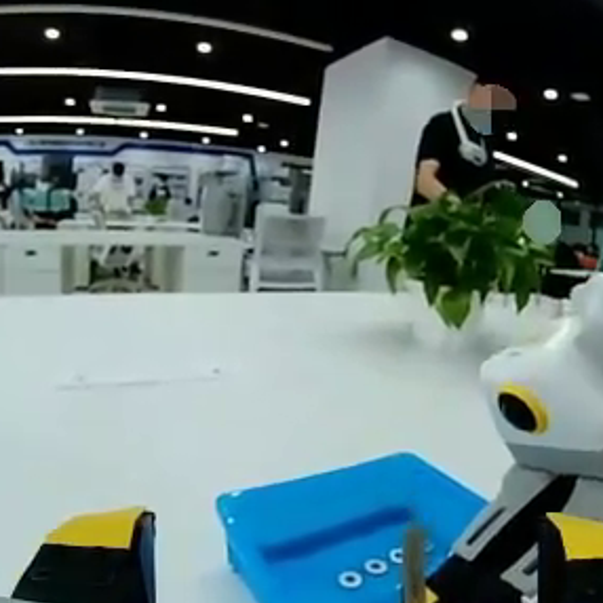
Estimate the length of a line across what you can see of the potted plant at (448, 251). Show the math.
Physical span ≈ 23.4 cm
Endpoints: (427, 205), (480, 320)
Apparent span = √((480 - 427)² + (320 - 205)²) = 127 px
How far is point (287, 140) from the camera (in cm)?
513.0
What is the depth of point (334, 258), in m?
3.201
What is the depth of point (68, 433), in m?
0.381
